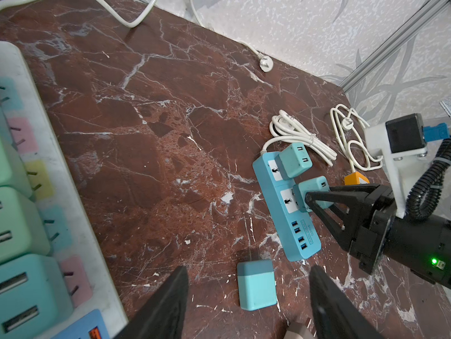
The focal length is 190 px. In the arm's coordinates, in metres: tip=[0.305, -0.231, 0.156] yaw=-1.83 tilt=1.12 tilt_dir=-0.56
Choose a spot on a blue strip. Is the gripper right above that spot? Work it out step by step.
Blue strip: at (286, 231)
Spot straight below the gripper: (177, 287)
Error right in the image ≈ 0.139 m
Error up in the image ≈ 0.068 m
Image right, in the arm's axes = (cos(yaw), sin(yaw)) = (cos(-1.83), sin(-1.83)) = (-0.256, -0.967)
Image up, in the arm's axes = (-sin(yaw), cos(yaw)) = (0.967, -0.256)
Move = error right × image right + error up × image up = 0.139 × (-0.256, -0.967) + 0.068 × (0.967, -0.256) = (0.030, -0.152) m
Target = tip + move = (0.305, -0.231) + (0.030, -0.152) = (0.335, -0.383) m
Length of the move = √(0.030² + (-0.152)²) = 0.155 m
Lined up (within 0.02 m)? 0.155 ≥ 0.02, so no
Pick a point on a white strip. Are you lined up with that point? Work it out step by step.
White strip: at (73, 199)
Spot straight below the gripper: (177, 287)
Error right in the image ≈ -0.108 m
Error up in the image ≈ 0.058 m
Image right, in the arm's axes = (cos(yaw), sin(yaw)) = (cos(-1.83), sin(-1.83)) = (-0.256, -0.967)
Image up, in the arm's axes = (-sin(yaw), cos(yaw)) = (0.967, -0.256)
Move = error right × image right + error up × image up = -0.108 × (-0.256, -0.967) + 0.058 × (0.967, -0.256) = (0.084, 0.090) m
Target = tip + move = (0.305, -0.231) + (0.084, 0.090) = (0.389, -0.141) m
Length of the move = √(0.084² + 0.090²) = 0.123 m
Lined up (within 0.02 m)? 0.123 ≥ 0.02, so no
